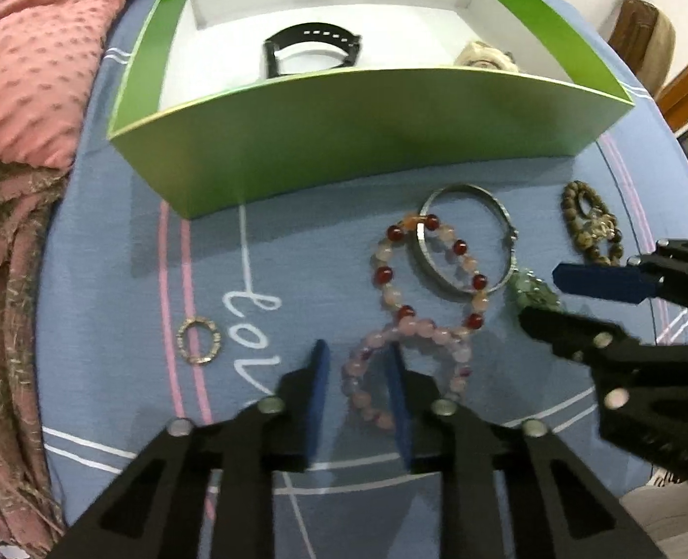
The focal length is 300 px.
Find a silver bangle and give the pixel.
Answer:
[464, 241]

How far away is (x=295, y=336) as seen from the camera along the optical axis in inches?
5.22

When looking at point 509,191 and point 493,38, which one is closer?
point 509,191

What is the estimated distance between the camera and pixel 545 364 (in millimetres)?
137

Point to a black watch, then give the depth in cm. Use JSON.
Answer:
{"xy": [309, 46], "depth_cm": 17.0}

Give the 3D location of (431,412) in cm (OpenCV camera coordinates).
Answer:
(2.4, 3.7, 7.7)

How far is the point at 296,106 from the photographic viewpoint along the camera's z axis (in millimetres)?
88

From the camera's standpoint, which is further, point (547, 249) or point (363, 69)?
point (547, 249)

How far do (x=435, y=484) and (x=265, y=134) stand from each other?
0.172 meters

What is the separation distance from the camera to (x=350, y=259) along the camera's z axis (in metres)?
0.142

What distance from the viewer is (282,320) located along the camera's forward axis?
13.4cm

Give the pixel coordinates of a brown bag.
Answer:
(643, 29)

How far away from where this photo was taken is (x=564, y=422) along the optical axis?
129mm

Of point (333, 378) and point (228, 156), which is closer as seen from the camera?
point (228, 156)

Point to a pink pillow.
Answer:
(16, 74)

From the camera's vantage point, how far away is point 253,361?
12.9 centimetres

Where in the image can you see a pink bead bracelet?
(447,342)

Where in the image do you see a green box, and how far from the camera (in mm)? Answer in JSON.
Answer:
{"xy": [356, 123], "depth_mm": 105}

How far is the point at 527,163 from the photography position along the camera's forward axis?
164 millimetres

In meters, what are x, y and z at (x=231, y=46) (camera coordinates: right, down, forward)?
(-0.088, -0.176, 0.168)

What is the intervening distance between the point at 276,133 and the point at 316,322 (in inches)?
3.20

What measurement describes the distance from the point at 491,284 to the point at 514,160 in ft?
0.288

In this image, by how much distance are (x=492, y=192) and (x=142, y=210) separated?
0.657ft
